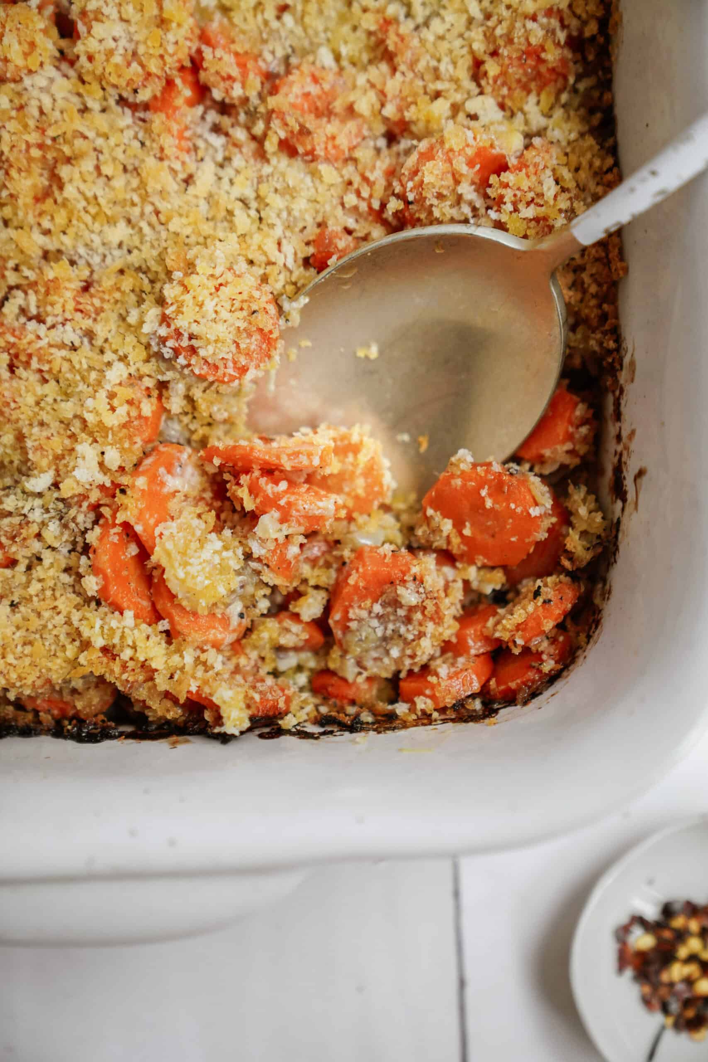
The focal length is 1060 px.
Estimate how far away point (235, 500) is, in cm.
21.5
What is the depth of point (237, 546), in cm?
21.3
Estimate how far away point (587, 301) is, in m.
0.21
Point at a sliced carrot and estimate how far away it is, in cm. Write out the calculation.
Location: (274, 454)
Edge pixels: (200, 454), (332, 452)
Size in pixels = √((332 - 200)² + (454 - 452)²) = 132 px
Physical size ≈ 2.6 cm
Distance from the camera = focal length · physical size / size in pixels = 1060 · 2.6 / 132 = 20.9 cm
